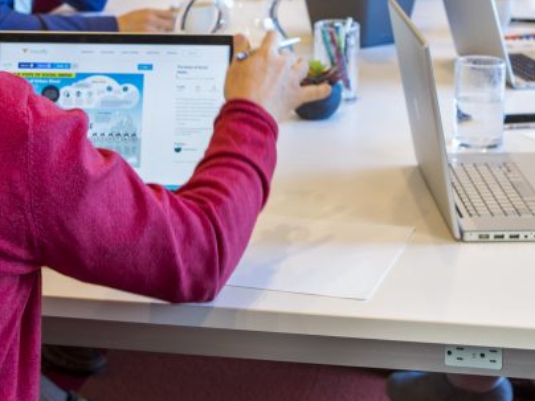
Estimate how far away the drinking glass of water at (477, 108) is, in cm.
209.8
